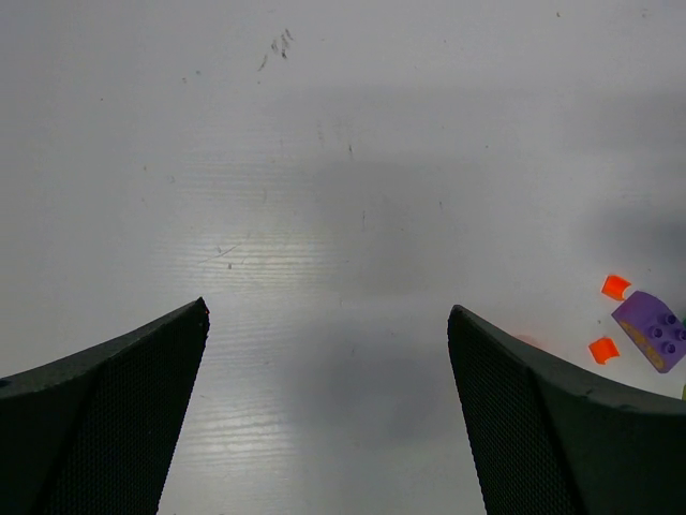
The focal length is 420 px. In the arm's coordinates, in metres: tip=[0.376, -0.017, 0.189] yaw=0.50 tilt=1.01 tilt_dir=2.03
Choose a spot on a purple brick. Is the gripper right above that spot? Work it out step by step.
Purple brick: pixel (644, 317)
Spot straight below the gripper: (317, 312)
Offset right in the picture: about 0.260 m
Offset up in the picture: about 0.000 m
Picture right, in the arm's axes = (cos(yaw), sin(yaw)) = (cos(0.50), sin(0.50)) = (0.878, 0.479)
Picture up, in the arm's axes = (-sin(yaw), cos(yaw)) = (-0.479, 0.878)
Move = offset right * picture right + offset up * picture up = 0.260 * (0.878, 0.479) + 0.000 * (-0.479, 0.878) = (0.228, 0.125) m
Target = tip + move = (0.376, -0.017) + (0.228, 0.125) = (0.604, 0.108) m
Length of the move = sqrt(0.228^2 + 0.125^2) = 0.260 m
Lined up (within 0.02 m)? 0.260 >= 0.02, so no
